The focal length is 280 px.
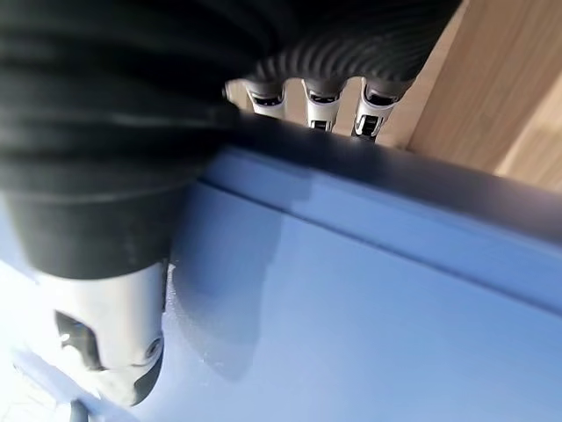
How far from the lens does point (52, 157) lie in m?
0.063

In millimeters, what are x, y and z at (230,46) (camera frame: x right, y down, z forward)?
(-9, -42, 65)

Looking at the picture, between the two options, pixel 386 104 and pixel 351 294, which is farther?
pixel 386 104

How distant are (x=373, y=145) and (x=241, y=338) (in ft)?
0.322

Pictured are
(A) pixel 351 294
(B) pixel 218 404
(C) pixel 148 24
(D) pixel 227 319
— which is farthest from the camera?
(B) pixel 218 404

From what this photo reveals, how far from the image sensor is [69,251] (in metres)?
0.078

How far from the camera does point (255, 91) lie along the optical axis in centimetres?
12.7

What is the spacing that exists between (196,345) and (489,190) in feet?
0.434

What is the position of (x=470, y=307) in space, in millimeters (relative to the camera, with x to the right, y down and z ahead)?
(59, 24, 81)

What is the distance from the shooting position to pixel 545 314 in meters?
0.073

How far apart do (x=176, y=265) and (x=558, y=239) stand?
122mm

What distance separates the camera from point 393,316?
9.2 cm

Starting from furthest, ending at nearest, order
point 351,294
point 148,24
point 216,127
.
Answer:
1. point 351,294
2. point 216,127
3. point 148,24

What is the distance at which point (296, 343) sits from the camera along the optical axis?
113 mm

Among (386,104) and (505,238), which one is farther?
(386,104)

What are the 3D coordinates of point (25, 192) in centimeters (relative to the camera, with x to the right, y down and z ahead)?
(-5.9, -0.8, 6.7)

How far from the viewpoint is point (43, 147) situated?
0.061m

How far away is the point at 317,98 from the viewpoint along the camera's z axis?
12.8 centimetres

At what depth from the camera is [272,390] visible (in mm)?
131

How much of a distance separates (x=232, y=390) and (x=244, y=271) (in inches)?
3.02

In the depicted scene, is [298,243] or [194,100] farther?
[298,243]

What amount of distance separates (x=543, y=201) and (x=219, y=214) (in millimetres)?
104
